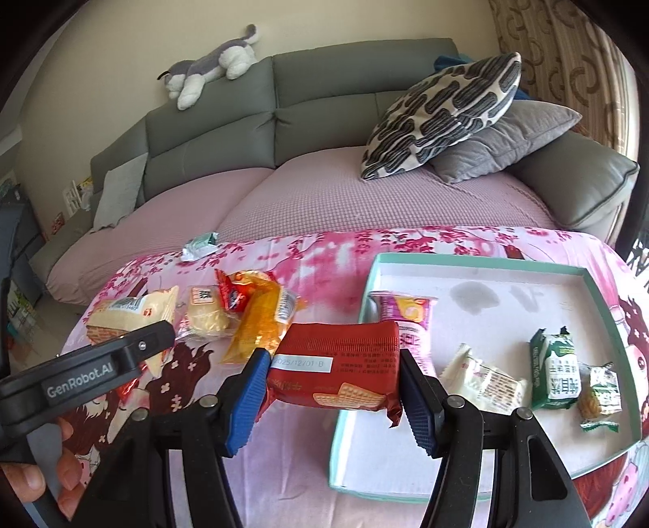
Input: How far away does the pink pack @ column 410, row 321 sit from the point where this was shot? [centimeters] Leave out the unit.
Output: 18.7
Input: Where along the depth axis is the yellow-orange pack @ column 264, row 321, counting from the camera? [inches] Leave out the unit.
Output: 8.2
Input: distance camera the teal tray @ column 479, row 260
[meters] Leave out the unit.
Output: 0.242
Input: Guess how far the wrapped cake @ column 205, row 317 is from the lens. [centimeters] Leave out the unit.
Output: 23.0
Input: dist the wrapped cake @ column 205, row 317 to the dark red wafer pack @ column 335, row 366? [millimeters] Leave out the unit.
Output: 177
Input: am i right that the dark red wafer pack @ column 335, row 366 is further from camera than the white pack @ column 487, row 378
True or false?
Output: false
